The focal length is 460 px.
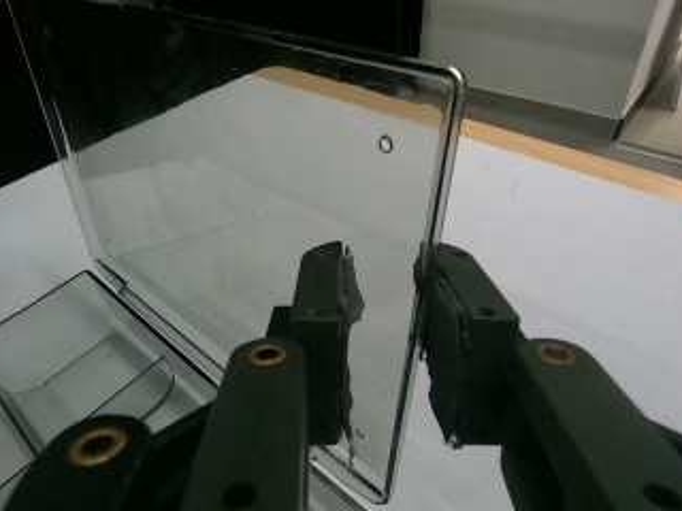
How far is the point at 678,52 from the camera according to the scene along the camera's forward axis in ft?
5.90

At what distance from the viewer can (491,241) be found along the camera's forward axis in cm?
28.5

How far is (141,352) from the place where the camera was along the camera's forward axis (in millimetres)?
243

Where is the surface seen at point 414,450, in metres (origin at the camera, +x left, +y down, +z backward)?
(-0.031, 0.082, -0.194)

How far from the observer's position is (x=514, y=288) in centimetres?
25.6

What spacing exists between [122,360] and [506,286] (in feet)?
0.69

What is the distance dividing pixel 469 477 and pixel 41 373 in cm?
20.9

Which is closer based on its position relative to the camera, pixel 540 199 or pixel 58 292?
pixel 58 292

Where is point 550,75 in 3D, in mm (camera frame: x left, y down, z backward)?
(-689, -591, -1506)

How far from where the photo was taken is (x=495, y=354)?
74 millimetres

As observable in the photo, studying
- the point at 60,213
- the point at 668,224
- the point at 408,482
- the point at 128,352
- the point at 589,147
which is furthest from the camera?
the point at 589,147

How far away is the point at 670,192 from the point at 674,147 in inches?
55.54

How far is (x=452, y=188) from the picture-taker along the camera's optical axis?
327 millimetres

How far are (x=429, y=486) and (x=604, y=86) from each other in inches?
63.80

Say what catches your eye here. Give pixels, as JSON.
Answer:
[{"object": "raised lid", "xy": [246, 224]}]

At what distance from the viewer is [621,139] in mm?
1497

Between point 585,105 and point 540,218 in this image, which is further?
point 585,105

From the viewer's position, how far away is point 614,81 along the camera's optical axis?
1426 mm
